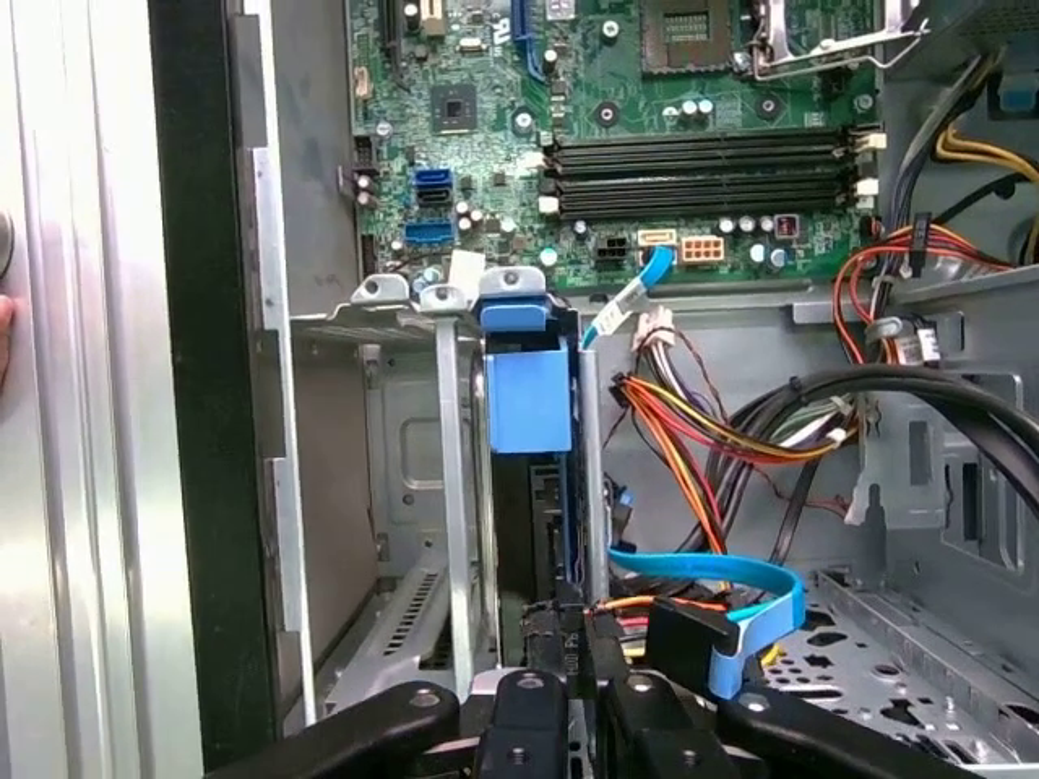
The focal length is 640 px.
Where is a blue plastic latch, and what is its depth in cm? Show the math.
Position in the image: (528, 382)
Edge pixels: (527, 352), (531, 451)
Size in the image = √((531 − 527)² + (451 − 352)²) = 99 px
Physical size ≈ 2.6 cm
Depth = focal length × physical size ÷ size in the image = 640 × 2.6 ÷ 99 = 16.8 cm
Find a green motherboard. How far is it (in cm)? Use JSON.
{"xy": [492, 120], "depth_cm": 30.4}
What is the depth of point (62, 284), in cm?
33.2
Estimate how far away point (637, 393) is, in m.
0.28
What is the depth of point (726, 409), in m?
0.32
